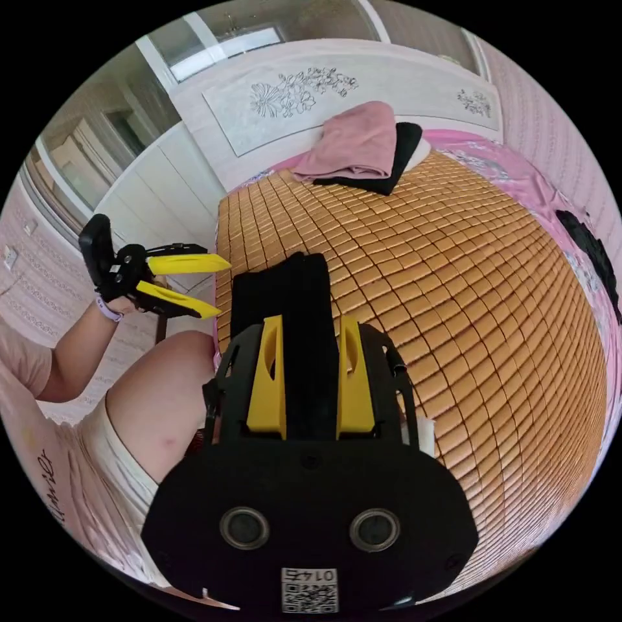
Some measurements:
1. Quick one: how much further out is the surface at [224, 179] than the surface at [332, 466]? Use inches. Format: JSON
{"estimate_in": 22}
2. Which is nearer to the camera, would you say: the surface at [408, 222] or the surface at [330, 337]? Format: JSON
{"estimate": "surface at [330, 337]"}
3. Please determine how far apart the surface at [466, 270] and the surface at [330, 337] are. Use inches. Format: JSON
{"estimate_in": 10}
4. For this image, determine the depth of the surface at [392, 306]. Use inches. Format: JSON
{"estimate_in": 10}
5. camera to the surface at [334, 337] distance pls
Use inches. Format: JSON
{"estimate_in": 10}
6. How far into the scene is the surface at [466, 270], counting from the camera? Use inches. Format: JSON
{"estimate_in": 9}
